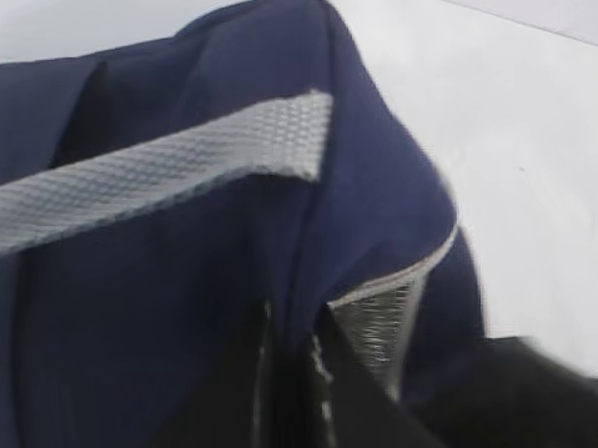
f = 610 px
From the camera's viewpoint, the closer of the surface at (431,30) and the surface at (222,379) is the surface at (222,379).
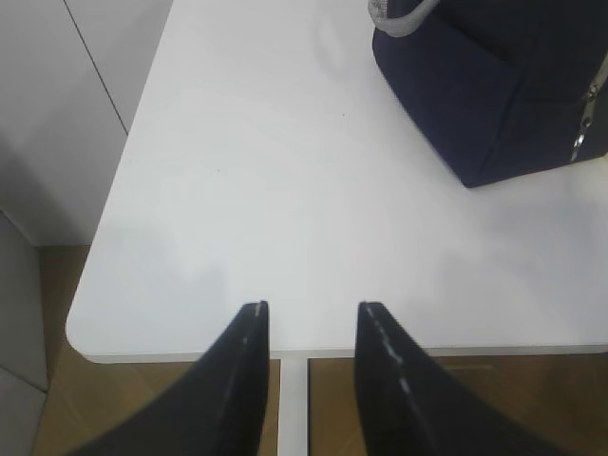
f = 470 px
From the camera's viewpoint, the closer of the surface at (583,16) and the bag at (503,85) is the surface at (583,16).
